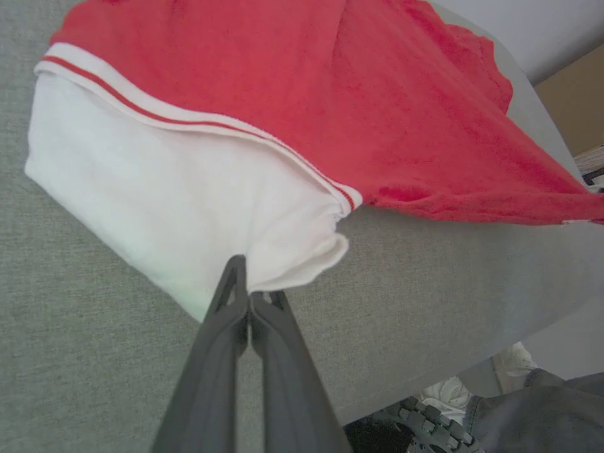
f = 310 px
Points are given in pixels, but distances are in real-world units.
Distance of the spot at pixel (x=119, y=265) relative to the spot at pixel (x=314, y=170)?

Straight line: 11.4 cm.

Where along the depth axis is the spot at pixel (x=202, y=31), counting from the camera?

Close to 17.8 cm.

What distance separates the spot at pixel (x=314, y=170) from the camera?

The camera is 18.1 cm from the spot at pixel (x=314, y=170).

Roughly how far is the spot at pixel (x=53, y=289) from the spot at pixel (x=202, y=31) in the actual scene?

About 16.4 cm, straight-line.

